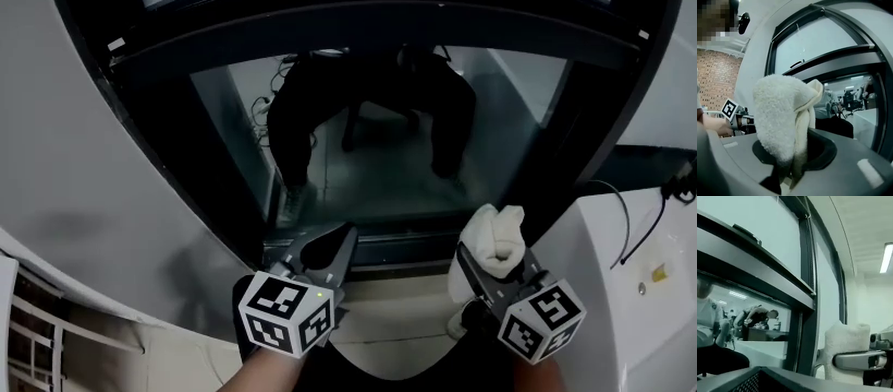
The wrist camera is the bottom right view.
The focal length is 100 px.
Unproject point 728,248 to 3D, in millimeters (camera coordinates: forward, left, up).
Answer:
(216, 148, 120)

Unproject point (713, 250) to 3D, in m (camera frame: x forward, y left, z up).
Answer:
(0.183, 0.168, 0.107)

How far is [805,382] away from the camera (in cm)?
6.6

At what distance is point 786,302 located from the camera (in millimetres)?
491

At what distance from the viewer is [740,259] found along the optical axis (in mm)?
241

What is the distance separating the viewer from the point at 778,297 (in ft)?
1.395

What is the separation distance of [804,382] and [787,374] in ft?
0.067

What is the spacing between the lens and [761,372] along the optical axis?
0.079 meters

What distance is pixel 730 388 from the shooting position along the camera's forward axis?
0.043 m

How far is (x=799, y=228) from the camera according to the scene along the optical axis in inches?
28.71

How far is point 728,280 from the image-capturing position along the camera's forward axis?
11.15 inches

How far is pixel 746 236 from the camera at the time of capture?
9.94 inches

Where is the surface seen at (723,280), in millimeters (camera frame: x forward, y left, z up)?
(274, 212, 50)
